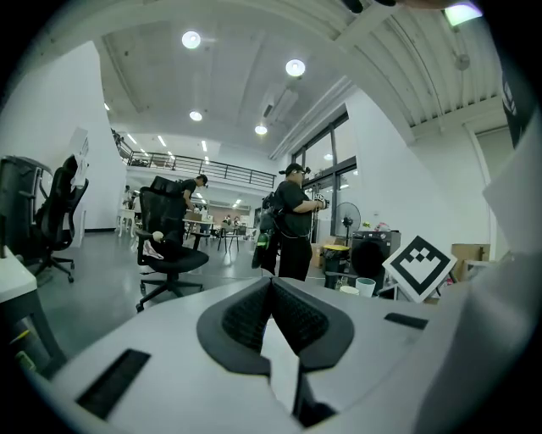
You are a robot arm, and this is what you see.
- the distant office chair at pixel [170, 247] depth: 87.4 centimeters
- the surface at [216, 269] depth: 194.7 centimeters
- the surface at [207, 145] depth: 592.1 centimeters
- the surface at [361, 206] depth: 242.6 centimeters
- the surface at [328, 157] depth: 398.3 centimeters
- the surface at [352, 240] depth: 179.1 centimeters
